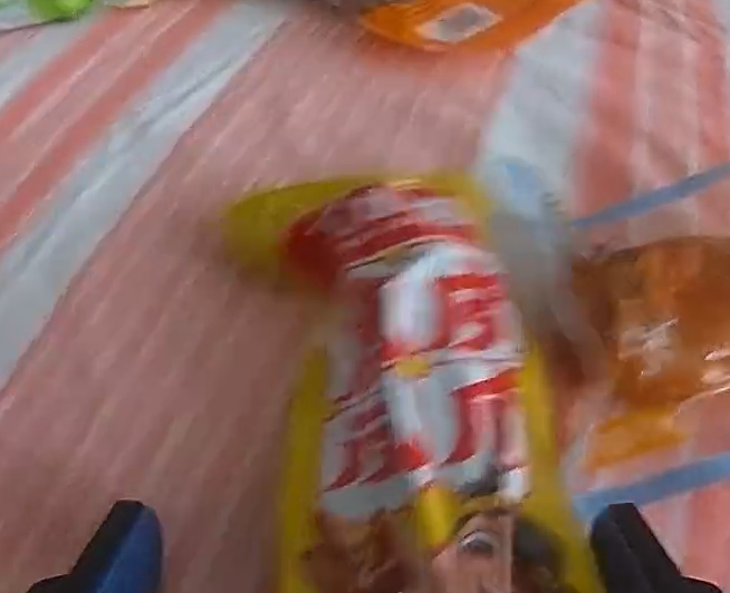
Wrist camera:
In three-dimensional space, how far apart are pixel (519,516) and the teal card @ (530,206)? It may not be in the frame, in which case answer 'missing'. missing
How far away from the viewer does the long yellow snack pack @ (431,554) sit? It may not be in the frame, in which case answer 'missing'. about 9.2 cm
